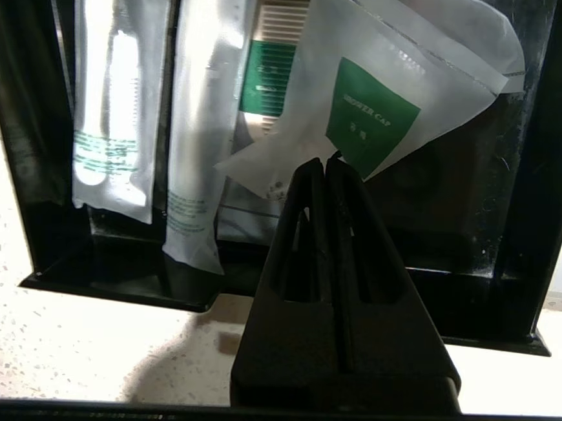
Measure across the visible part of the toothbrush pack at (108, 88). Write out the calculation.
True size ≈ 3.4 cm
Endpoints: (76, 88), (162, 90)
Size in the image = √((162 - 76)² + (90 - 88)²) = 86 px
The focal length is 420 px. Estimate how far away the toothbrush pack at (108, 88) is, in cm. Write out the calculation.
Distance = focal length × true size / size in the image = 420 × 3.4 / 86 = 16.6 cm
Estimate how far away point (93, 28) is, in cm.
16.2
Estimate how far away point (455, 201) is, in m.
0.176
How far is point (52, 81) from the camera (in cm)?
17.8
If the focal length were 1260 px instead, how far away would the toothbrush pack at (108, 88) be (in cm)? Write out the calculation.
Distance = focal length × true size / size in the image = 1260 × 3.4 / 86 = 49.8 cm
